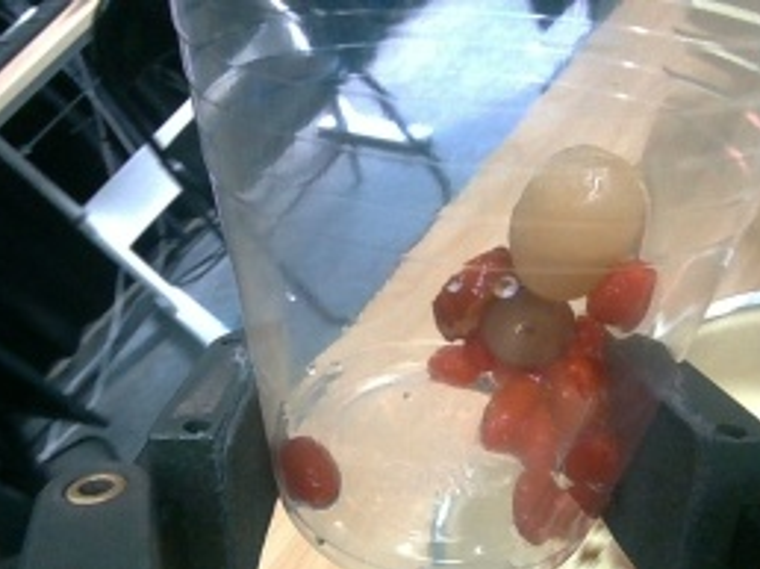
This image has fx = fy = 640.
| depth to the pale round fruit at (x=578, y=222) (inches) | 2.4 |
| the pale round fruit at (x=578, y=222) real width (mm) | 15 |
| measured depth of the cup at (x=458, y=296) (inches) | 2.7 |
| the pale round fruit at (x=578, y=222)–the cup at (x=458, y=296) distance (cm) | 1.4 |
